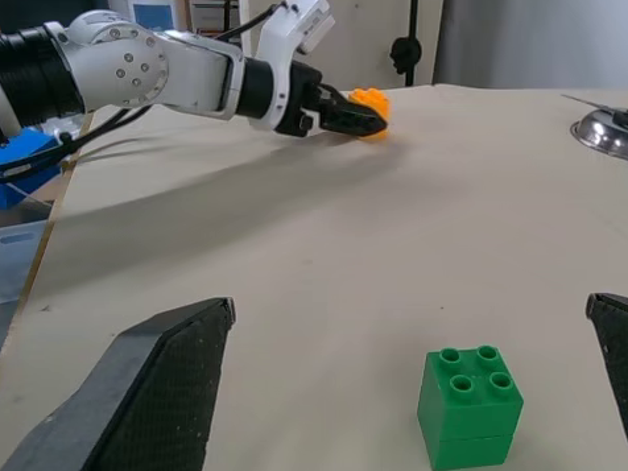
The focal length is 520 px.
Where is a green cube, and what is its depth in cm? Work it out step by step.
Pixel: (471, 401)
Opposite edges: (464, 349), (476, 465)
Size in pixels = √((476 - 464)² + (465 - 349)²) = 117 px
True size ≈ 4.7 cm
Distance = focal length × true size / size in pixels = 520 × 4.7 / 117 = 20.9 cm
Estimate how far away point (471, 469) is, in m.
0.22
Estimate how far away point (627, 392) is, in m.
0.09
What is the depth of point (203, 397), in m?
0.09
